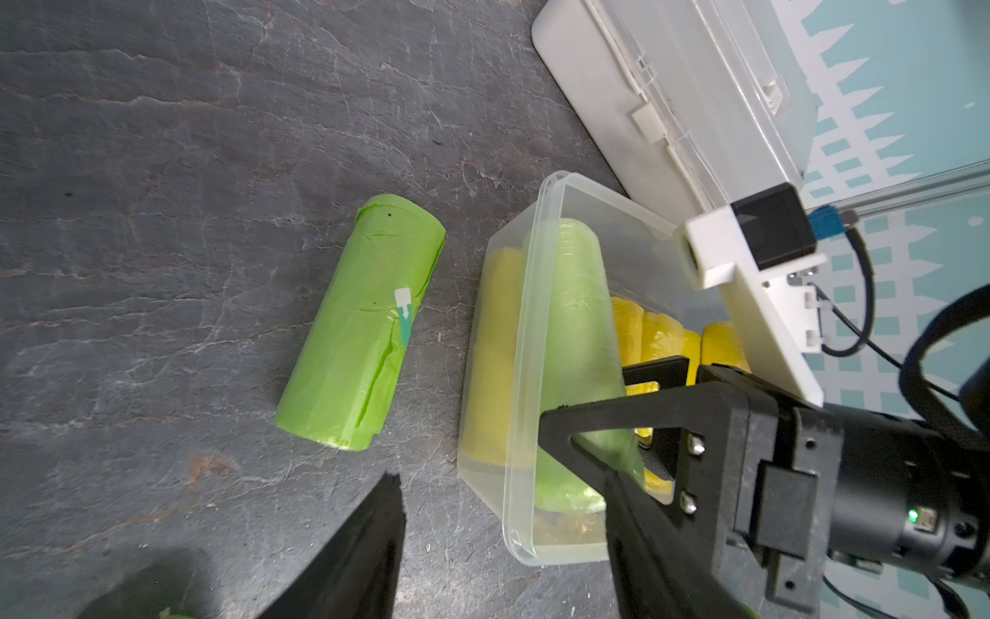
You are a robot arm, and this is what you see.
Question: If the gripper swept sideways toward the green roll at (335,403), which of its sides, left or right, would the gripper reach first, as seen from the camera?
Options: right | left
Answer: right

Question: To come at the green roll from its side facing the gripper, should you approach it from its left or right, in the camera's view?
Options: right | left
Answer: right

